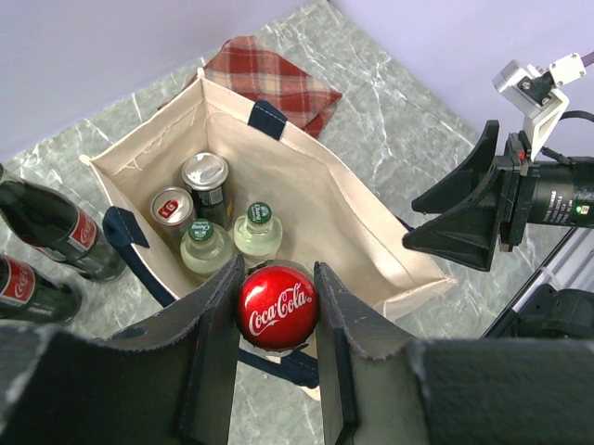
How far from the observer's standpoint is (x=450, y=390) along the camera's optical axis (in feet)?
0.102

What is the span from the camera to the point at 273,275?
0.387ft

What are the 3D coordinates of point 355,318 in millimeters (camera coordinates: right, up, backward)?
(14, -23, -87)

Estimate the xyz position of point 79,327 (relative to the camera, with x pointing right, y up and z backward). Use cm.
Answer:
(-30.1, -14.3, -50.0)

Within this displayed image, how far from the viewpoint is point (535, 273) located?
0.620 meters

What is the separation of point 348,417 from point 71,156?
0.687 meters

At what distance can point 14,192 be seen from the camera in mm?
308

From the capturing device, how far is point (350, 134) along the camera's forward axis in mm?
677

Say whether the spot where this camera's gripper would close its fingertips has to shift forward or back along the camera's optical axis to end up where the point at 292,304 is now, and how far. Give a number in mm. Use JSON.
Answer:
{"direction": "back", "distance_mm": 54}

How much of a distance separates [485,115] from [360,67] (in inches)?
10.46

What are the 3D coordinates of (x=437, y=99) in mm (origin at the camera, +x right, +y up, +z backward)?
(291, 257, -740)

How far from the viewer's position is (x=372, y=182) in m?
0.646

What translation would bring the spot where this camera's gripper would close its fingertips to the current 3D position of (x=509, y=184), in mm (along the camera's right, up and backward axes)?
(168, 48, -125)

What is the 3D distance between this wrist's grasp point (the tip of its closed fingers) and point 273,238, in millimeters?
304

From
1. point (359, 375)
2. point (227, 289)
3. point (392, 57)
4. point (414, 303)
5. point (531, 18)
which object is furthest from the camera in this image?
point (392, 57)

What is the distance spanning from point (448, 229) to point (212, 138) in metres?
0.286

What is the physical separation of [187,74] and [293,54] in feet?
0.713

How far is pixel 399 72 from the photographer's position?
2.473ft

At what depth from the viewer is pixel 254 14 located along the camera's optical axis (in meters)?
0.713

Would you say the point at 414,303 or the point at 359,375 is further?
the point at 414,303

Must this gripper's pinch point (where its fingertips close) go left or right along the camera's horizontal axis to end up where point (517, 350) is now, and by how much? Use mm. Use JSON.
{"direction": "right", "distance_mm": 28}

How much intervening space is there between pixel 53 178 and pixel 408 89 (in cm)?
67.1

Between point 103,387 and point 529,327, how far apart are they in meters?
0.638

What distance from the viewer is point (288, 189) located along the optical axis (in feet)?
1.487

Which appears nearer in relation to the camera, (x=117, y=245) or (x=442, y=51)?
(x=117, y=245)

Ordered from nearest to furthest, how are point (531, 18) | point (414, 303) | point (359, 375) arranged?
1. point (359, 375)
2. point (414, 303)
3. point (531, 18)

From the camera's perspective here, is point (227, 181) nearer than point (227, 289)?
No
